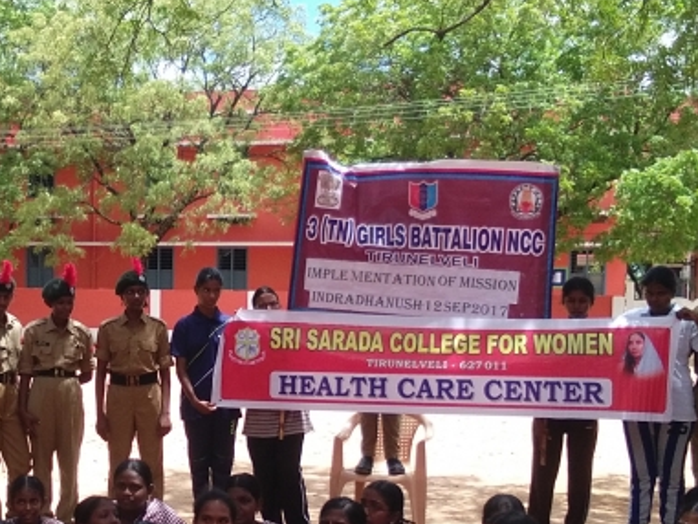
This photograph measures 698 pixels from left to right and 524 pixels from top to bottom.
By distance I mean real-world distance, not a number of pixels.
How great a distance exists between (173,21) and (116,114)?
2086 cm

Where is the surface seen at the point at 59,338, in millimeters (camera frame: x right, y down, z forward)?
(-1880, 485, 7495)

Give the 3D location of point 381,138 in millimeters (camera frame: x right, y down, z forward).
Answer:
(593, -2399, 23888)

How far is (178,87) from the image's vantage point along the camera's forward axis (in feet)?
90.2

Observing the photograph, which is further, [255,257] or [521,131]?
[255,257]

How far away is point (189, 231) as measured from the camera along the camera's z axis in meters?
29.1

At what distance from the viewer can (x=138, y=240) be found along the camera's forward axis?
27309 millimetres

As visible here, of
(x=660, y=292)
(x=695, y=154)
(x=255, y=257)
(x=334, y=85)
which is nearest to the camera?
(x=660, y=292)

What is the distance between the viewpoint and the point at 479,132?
23.1m

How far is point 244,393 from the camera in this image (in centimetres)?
601

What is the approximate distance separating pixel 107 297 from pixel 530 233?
24495mm

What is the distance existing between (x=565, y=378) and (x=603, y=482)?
442cm

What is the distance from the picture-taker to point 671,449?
7.44 meters

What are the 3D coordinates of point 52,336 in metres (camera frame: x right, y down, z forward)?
(-1.93, 0.47, 7.48)

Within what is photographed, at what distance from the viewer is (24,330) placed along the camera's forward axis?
25.7 ft

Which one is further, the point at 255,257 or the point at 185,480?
the point at 255,257

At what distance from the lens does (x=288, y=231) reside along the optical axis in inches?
1253

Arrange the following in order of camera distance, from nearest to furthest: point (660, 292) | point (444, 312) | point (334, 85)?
point (444, 312) → point (660, 292) → point (334, 85)

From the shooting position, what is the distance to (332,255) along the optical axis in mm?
6092

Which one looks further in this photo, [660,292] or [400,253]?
[660,292]

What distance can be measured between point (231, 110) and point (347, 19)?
5383 millimetres

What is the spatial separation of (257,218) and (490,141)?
955cm

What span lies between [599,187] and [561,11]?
1403 cm
